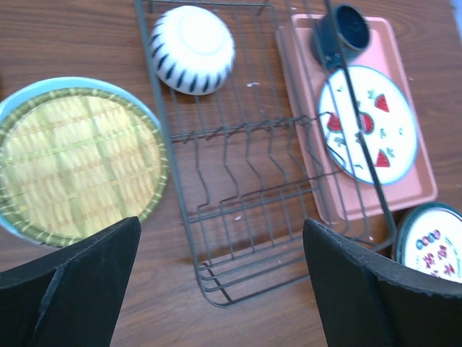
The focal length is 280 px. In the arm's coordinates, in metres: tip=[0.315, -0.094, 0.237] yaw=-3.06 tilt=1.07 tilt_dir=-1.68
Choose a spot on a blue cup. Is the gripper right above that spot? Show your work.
Blue cup: at (351, 24)
Where the gripper would land: (167, 227)
Gap right in the picture ≈ 0.263 m
Gap up in the picture ≈ 0.319 m
Picture right, in the arm's axes = (cos(yaw), sin(yaw)) = (cos(-3.06), sin(-3.06)) = (-0.997, -0.082)
Picture up, in the arm's axes = (-sin(yaw), cos(yaw)) = (0.082, -0.997)
Move = gap right × picture right + gap up × picture up = 0.263 × (-0.997, -0.082) + 0.319 × (0.082, -0.997) = (-0.236, -0.340) m
New position = tip + move = (0.315, -0.094) + (-0.236, -0.340) = (0.079, -0.434) m
Length of the move = √((-0.236)² + (-0.340)²) = 0.414 m
Lined up (within 0.02 m)? 0.414 ≥ 0.02, so no
